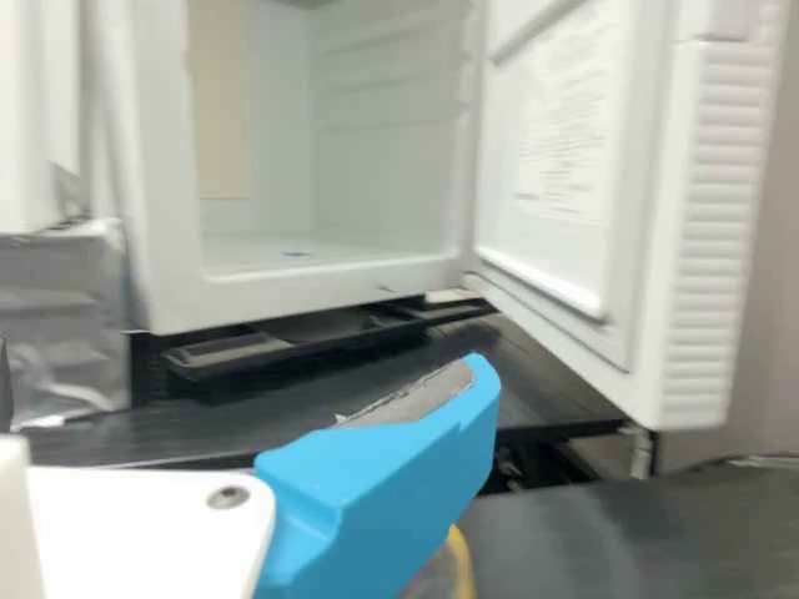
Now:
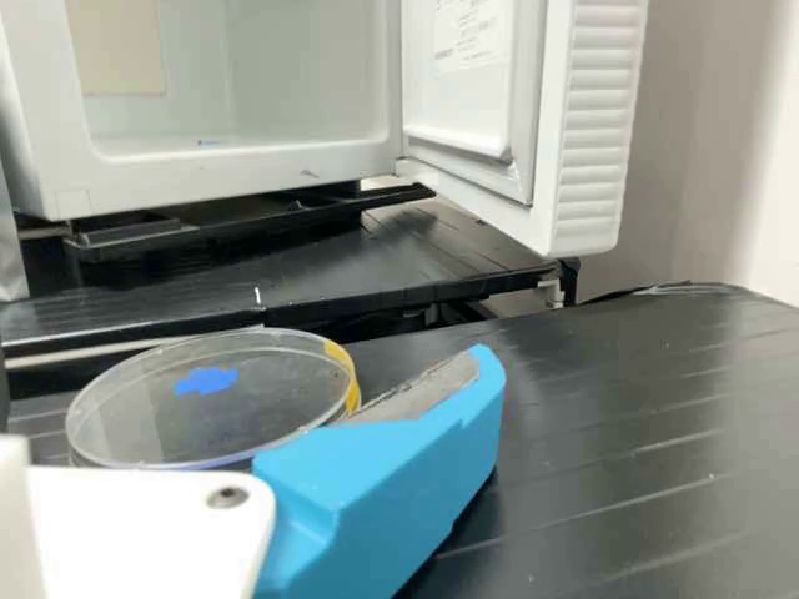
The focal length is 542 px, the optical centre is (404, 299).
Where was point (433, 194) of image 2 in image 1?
[500, 311]
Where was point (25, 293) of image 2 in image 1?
[126, 405]
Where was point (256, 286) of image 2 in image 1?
[339, 412]
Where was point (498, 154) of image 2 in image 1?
[595, 314]
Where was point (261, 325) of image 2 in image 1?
hidden
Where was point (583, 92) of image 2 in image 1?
[693, 279]
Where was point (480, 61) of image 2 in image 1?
[571, 217]
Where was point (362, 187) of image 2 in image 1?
[431, 300]
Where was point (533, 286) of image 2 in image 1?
[614, 431]
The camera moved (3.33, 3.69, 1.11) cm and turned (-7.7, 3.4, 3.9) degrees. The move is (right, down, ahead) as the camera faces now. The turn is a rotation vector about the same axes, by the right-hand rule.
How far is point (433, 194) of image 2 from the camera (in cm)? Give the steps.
Same point in image 1: (500, 311)
Lens distortion: small
With the camera's turn undone = (500, 311) rotated by (7.7, -3.4, -3.9) degrees = (466, 233)
Disparity in y = 233 - 194 = 39 px
Pixels from centre = 233 - 299 = -66 px
Depth = (focal length * move down - pixels from centre * move ahead) / disparity = (542 * 3.69 - (-66) * 1.11) / 39 = (1999.98 - (-73.26)) / 39 = 2073.24 / 39 = 53.2 cm
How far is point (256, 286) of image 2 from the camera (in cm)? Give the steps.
Same point in image 1: (339, 412)
Lens distortion: small
With the camera's turn undone = (339, 412) rotated by (7.7, -3.4, -3.9) degrees = (313, 343)
Disparity in x = 313 - 256 = 57 px
Pixels from centre = 313 - 404 = -91 px
Depth = (focal length * move right - pixels from centre * move ahead) / disparity = (542 * 3.33 - (-91) * 1.11) / 57 = (1804.86 - (-101.01)) / 57 = 1905.87 / 57 = 33.4 cm
